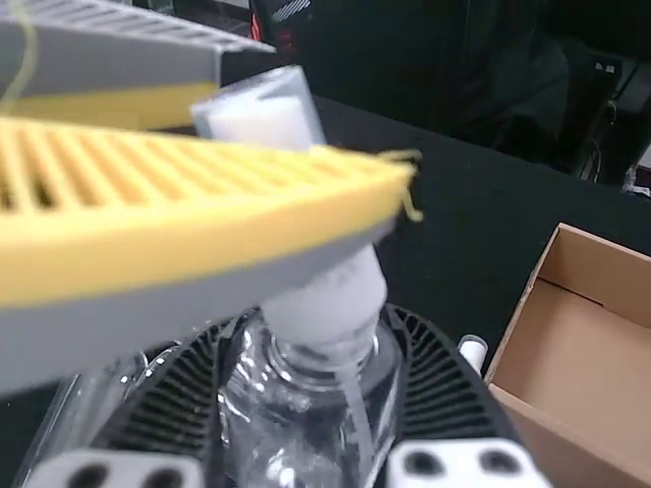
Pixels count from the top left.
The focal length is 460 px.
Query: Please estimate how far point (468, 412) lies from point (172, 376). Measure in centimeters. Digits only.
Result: 6.0
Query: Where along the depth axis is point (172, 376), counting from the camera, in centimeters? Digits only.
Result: 9.6
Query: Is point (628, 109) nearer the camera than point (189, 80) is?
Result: No.
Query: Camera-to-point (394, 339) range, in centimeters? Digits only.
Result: 10.9
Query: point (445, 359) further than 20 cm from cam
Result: No.
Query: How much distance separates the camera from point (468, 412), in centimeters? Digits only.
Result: 8.8
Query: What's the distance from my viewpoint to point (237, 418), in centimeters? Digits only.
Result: 10.2
